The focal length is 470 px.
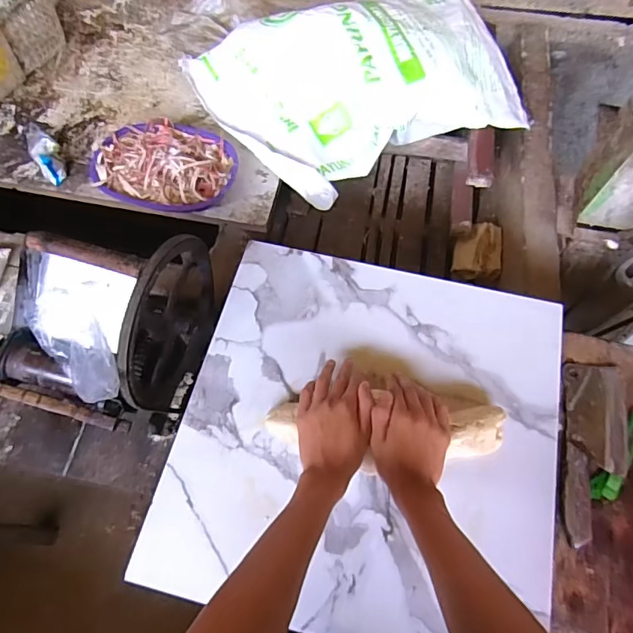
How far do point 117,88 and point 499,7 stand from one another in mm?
1122

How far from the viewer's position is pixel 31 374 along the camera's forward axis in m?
0.662

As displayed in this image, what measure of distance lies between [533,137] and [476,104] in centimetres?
20.2

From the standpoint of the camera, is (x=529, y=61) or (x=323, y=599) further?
(x=529, y=61)

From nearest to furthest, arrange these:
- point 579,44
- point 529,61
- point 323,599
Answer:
point 323,599 < point 529,61 < point 579,44

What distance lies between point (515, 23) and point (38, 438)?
5.262ft

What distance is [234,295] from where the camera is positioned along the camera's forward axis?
28.49 inches

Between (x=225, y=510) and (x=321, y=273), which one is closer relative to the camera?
(x=225, y=510)

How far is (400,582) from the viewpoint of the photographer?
1.841ft

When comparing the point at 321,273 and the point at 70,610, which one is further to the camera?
the point at 70,610

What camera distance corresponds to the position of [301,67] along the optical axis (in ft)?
3.297

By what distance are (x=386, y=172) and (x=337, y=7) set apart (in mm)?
433

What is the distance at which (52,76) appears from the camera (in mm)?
1218

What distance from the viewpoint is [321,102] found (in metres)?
1.020

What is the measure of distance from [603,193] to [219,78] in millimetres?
821

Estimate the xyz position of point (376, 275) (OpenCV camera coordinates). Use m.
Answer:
(0.094, -0.065, 0.737)

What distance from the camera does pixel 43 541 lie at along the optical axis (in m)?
1.300

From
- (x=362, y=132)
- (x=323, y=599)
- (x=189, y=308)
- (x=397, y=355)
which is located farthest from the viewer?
(x=362, y=132)

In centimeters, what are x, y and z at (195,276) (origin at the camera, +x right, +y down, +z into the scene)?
(-20.0, -6.6, 78.3)

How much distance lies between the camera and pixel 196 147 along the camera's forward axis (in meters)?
0.998

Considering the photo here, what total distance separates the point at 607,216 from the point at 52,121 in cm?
127.0

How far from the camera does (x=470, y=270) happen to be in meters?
1.152

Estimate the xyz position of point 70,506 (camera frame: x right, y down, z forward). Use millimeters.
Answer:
(-690, 535, 1341)
